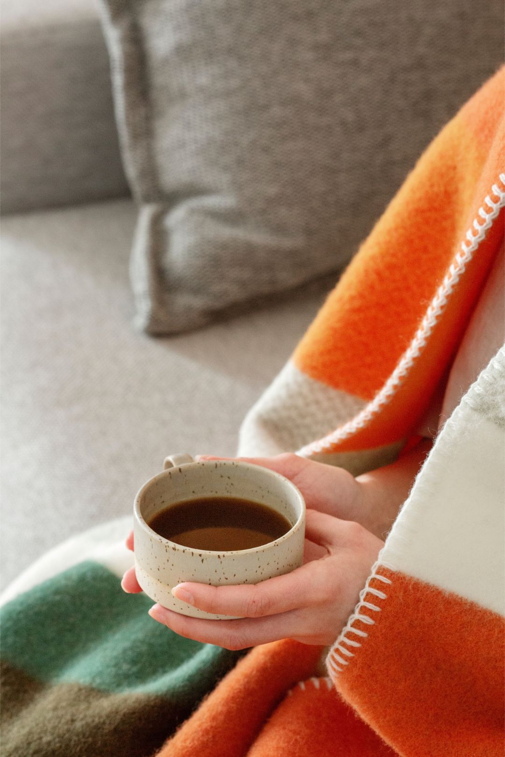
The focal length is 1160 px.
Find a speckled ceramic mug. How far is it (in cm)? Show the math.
Location: (209, 563)
Endpoints: (135, 554), (303, 501)
Span in the image = √((303 − 135)² + (554 − 501)²) = 176 px
Real span ≈ 10.3 cm
Distance = focal length × real span ÷ span in the image = 1160 × 10.3 ÷ 176 = 67.9 cm
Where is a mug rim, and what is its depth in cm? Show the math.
Location: (220, 463)
Endpoints: (133, 507), (306, 507)
Span in the image = 306 − 133 = 173 px
Real span ≈ 10.0 cm
Distance = focal length × real span ÷ span in the image = 1160 × 10.0 ÷ 173 = 67.1 cm
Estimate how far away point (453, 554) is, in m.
0.715
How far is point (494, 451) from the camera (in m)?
0.698
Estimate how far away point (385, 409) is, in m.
0.863
